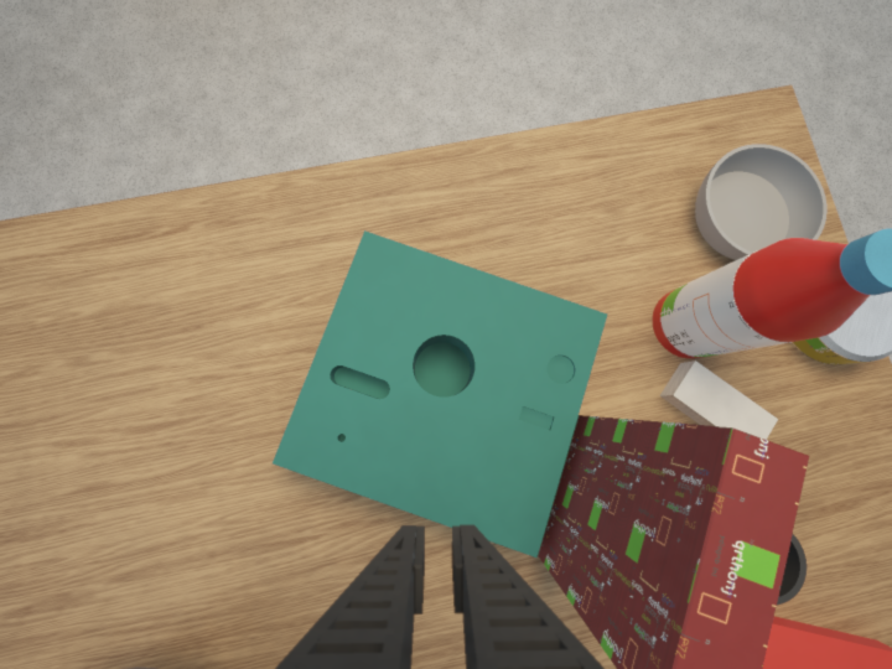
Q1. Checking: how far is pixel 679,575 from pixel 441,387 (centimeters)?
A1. 21.8

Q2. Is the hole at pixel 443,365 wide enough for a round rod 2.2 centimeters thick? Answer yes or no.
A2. Yes

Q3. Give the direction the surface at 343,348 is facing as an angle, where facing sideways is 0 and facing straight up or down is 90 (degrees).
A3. 90

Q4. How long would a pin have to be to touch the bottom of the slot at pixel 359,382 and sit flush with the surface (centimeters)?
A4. 1.5

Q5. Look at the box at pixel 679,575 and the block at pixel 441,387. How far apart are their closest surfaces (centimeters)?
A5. 0.9

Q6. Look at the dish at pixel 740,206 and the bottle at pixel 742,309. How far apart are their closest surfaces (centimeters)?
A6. 3.2

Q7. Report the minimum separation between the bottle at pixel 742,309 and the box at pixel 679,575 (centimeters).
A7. 8.4

